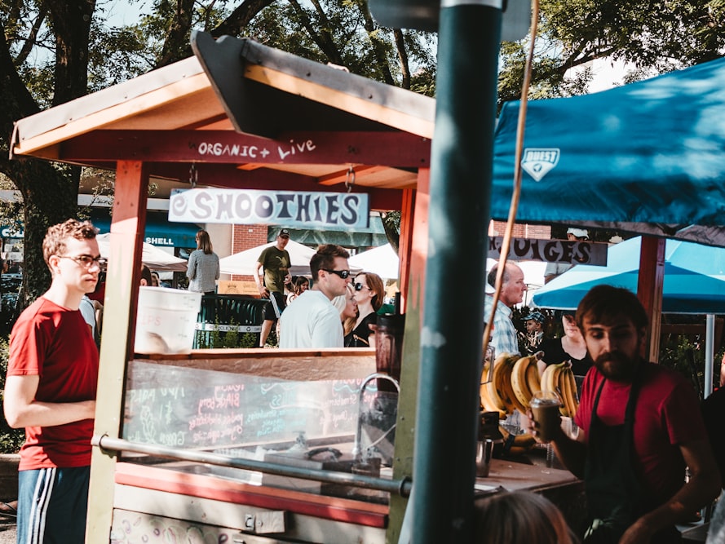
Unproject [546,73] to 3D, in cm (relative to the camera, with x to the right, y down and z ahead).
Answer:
(344, -370, 1570)

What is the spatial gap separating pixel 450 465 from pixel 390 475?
2075mm

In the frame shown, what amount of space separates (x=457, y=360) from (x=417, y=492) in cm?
27

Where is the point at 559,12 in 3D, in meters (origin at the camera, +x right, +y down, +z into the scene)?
(3.41, -4.48, 14.52)

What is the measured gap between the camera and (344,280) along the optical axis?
6.31 meters

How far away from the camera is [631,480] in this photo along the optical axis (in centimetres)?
307

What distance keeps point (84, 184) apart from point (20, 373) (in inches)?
1040

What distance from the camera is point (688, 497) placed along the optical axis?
2951 mm

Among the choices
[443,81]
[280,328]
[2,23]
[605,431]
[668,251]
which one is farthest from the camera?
[2,23]

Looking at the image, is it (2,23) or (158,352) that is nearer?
(158,352)

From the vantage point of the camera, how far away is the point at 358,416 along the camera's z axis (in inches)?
152

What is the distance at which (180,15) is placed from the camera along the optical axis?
40.1 feet

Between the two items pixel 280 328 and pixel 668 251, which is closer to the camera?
pixel 280 328

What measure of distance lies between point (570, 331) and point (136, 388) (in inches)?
167

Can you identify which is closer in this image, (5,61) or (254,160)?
(254,160)

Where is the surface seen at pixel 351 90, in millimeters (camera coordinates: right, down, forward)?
(-44, -756, 3507)

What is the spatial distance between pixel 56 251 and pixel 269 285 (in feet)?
28.3

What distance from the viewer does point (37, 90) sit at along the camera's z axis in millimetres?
15200

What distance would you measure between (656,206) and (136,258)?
7.88ft

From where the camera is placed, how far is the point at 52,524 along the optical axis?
3.92 meters

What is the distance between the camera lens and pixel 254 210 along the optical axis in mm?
3851

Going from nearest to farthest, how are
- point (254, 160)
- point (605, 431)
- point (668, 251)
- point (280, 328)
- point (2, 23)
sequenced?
1. point (605, 431)
2. point (254, 160)
3. point (280, 328)
4. point (668, 251)
5. point (2, 23)

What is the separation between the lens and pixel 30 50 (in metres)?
14.9
